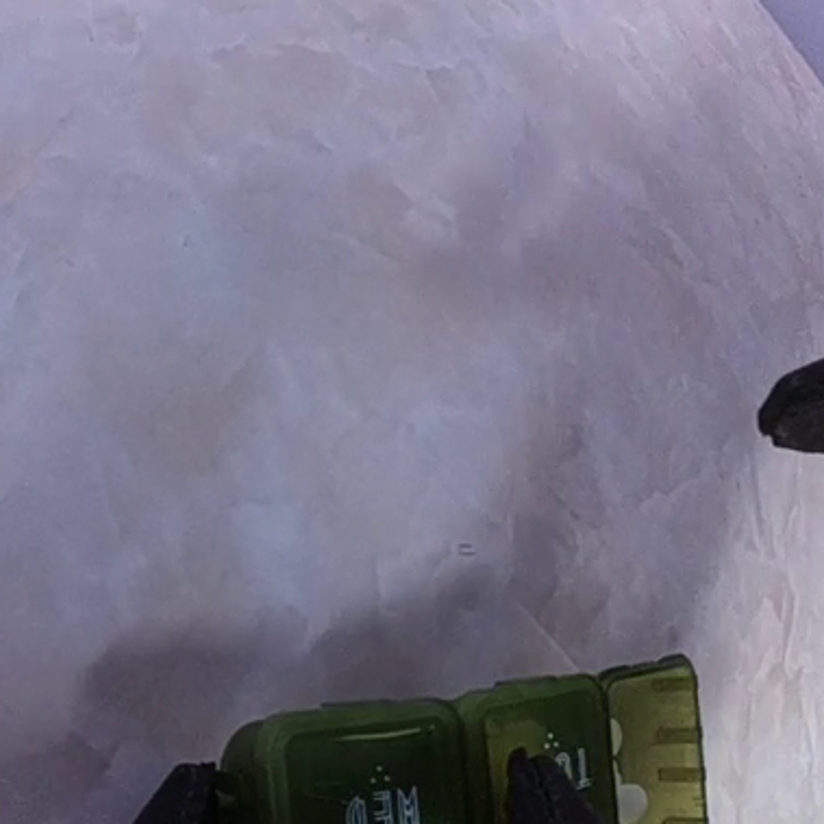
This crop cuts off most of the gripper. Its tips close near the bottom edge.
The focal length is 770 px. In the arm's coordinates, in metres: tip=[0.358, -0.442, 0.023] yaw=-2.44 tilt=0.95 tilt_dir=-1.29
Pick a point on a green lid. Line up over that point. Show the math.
Green lid: at (342, 794)
Where the gripper would land: (362, 793)
Offset right in the image ~ -0.008 m
Offset up in the image ~ 0.001 m
Image right, in the arm's axes = (cos(yaw), sin(yaw)) = (cos(-2.44), sin(-2.44)) = (-0.764, -0.645)
Image up, in the arm's axes = (-sin(yaw), cos(yaw)) = (0.645, -0.764)
Move = offset right * image right + offset up * image up = -0.008 * (-0.764, -0.645) + 0.001 * (0.645, -0.764) = (0.007, 0.004) m
Target = tip + move = (0.358, -0.442) + (0.007, 0.004) = (0.365, -0.438) m
Length of the move = sqrt(0.007**2 + 0.004**2) = 0.008 m
Lined up already (within 0.02 m)? 0.008 < 0.02, so yes
